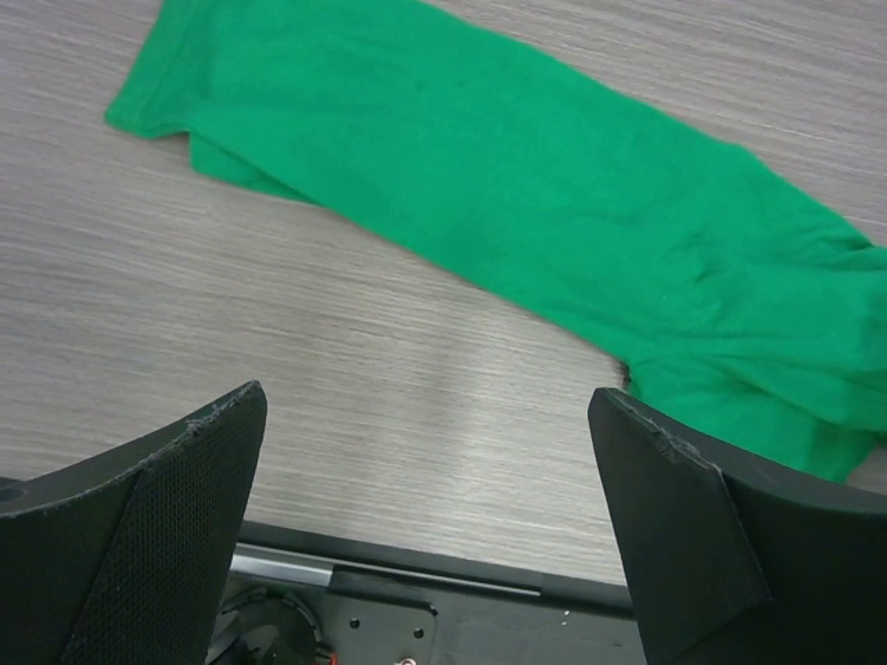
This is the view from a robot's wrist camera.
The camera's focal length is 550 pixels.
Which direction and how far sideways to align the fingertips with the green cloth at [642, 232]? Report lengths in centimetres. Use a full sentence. Taken left-right from the claw, the green cloth at [642, 232] is located 13.8 centimetres to the right.
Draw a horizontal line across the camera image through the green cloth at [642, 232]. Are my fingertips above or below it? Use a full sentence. The fingertips appear below the green cloth at [642, 232] in the camera image.
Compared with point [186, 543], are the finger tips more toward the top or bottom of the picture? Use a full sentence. The finger tips are nearer the top of the picture than point [186, 543].
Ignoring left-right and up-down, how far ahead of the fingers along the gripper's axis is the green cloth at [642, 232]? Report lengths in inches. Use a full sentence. For the fingertips to be even with the green cloth at [642, 232], the arm must advance 8.0 inches.
